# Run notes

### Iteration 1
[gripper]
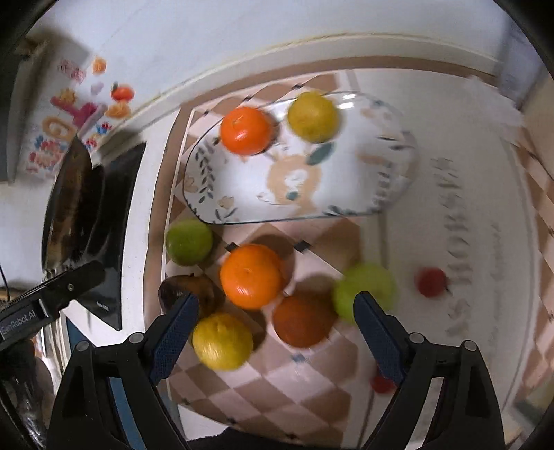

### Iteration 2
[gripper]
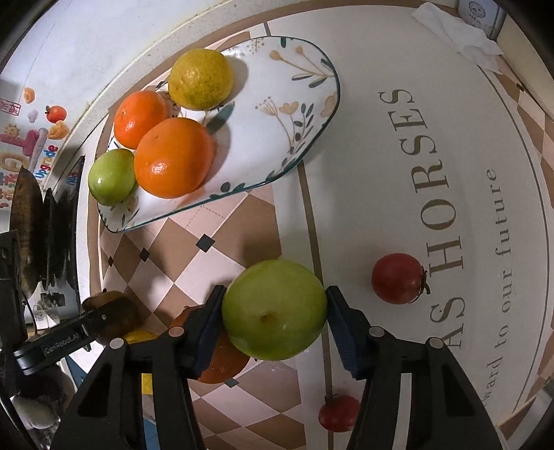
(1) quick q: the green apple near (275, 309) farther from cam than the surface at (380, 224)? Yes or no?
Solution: No.
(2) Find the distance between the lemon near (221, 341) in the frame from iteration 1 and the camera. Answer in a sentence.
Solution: From where the picture was taken, the lemon near (221, 341) in the frame from iteration 1 is about 0.17 m away.
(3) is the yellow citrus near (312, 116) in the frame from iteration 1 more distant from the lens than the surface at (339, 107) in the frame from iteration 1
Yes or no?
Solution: No.
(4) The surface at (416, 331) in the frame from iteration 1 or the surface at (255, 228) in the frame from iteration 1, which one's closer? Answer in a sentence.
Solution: Looking at the surface at (255, 228) in the frame from iteration 1 and the surface at (416, 331) in the frame from iteration 1, what sits nearer the lens is the surface at (416, 331) in the frame from iteration 1.
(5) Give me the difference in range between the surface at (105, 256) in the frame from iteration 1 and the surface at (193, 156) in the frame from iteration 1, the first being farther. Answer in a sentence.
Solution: The front-to-back separation from the surface at (193, 156) in the frame from iteration 1 back to the surface at (105, 256) in the frame from iteration 1 is 0.08 m.
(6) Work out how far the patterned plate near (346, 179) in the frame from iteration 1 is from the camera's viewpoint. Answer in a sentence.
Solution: The camera sees the patterned plate near (346, 179) in the frame from iteration 1 at a depth of 0.21 m.
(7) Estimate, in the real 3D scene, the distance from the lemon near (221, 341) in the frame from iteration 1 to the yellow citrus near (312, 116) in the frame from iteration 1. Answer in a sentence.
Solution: The distance from the lemon near (221, 341) in the frame from iteration 1 to the yellow citrus near (312, 116) in the frame from iteration 1 is 0.23 m.
